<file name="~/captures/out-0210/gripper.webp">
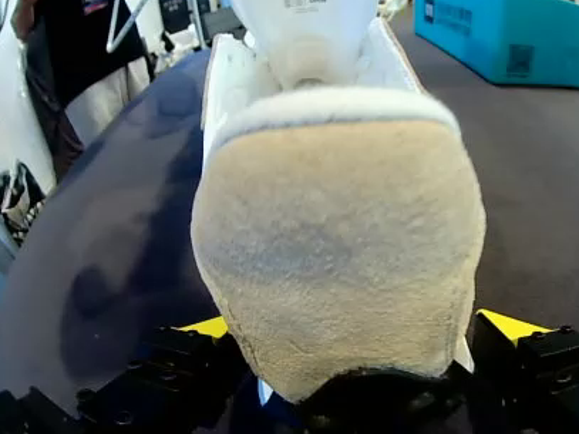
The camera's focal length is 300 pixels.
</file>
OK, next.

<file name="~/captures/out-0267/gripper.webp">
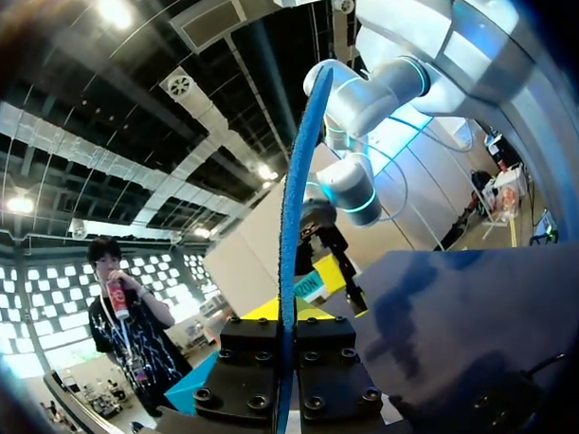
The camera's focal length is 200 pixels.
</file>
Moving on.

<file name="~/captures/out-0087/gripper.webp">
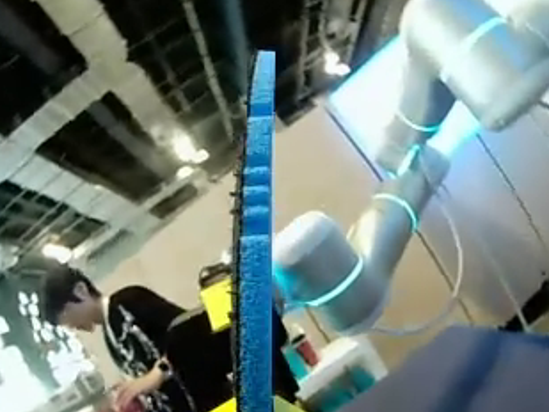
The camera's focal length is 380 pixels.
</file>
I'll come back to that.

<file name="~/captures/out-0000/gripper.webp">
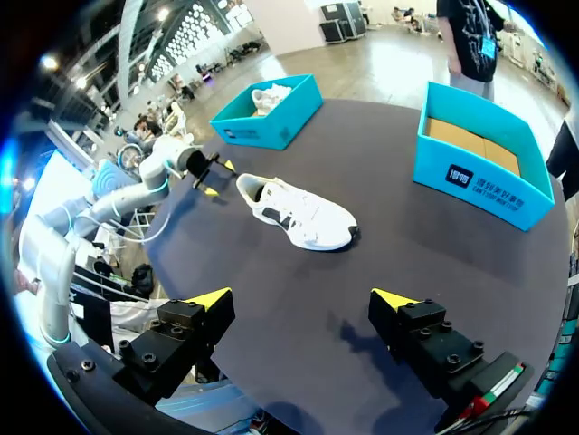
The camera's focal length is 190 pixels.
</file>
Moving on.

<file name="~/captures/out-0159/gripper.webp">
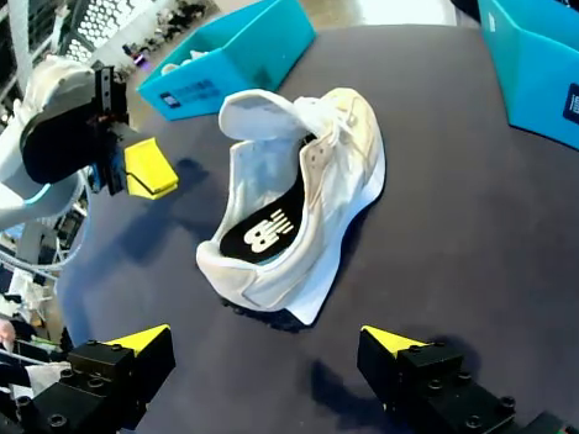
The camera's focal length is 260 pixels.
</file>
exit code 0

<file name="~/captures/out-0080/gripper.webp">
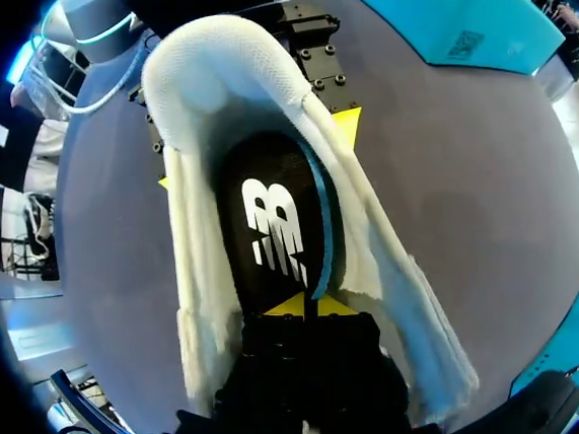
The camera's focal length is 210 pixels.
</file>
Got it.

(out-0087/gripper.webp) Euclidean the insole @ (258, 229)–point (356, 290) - 443mm
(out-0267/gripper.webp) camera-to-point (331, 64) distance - 337mm
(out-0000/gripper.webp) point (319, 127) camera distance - 595mm
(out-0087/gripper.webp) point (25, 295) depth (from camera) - 6515mm
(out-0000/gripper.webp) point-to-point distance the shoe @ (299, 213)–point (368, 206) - 158mm
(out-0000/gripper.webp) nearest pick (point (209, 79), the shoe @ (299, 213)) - The shoe @ (299, 213)
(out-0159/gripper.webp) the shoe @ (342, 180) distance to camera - 224mm
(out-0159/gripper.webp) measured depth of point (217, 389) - 238mm
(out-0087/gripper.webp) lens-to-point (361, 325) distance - 504mm
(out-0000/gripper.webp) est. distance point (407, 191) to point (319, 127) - 377mm
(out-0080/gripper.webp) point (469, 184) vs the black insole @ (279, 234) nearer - The black insole @ (279, 234)
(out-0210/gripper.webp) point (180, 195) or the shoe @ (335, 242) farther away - Point (180, 195)
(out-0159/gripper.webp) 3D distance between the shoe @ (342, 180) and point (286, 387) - 204mm
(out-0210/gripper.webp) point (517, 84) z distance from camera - 288mm
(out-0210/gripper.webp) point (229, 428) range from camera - 114mm
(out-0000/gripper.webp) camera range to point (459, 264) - 282mm
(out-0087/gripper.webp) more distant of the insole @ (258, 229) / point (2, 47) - Point (2, 47)
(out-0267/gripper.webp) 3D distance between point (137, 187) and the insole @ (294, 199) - 6458mm
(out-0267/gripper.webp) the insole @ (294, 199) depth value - 81mm
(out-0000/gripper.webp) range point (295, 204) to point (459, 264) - 364mm
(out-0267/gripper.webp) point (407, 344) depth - 265mm
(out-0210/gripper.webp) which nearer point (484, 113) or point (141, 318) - Point (141, 318)
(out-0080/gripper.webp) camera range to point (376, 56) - 156mm
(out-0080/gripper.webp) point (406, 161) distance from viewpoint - 142mm
